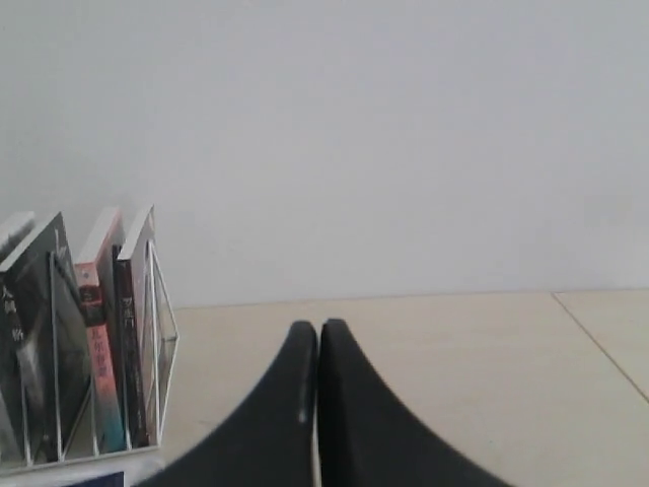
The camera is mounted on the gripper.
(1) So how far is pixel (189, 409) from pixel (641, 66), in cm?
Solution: Looks like 70.8 cm.
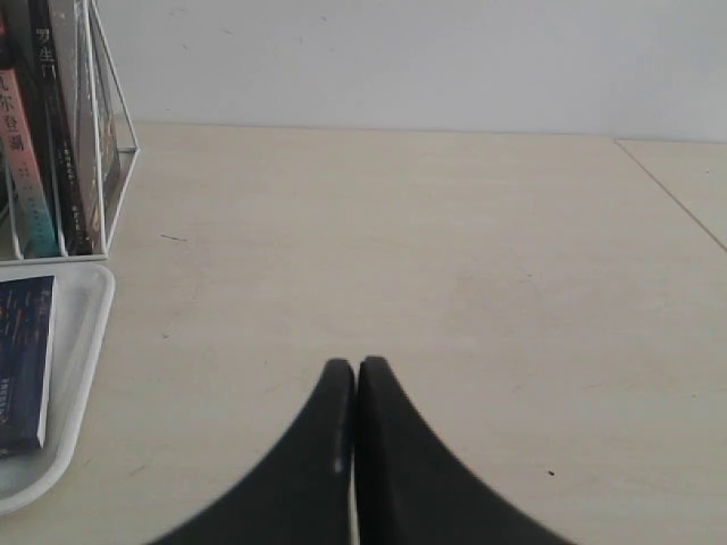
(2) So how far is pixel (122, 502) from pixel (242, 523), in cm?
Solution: Looks like 25.7 cm.
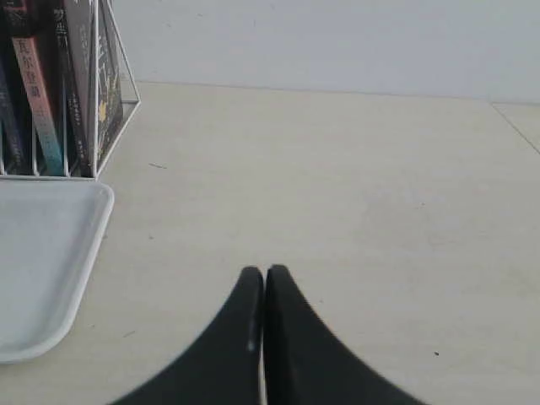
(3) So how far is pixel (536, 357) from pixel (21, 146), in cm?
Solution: Looks like 48.5 cm.
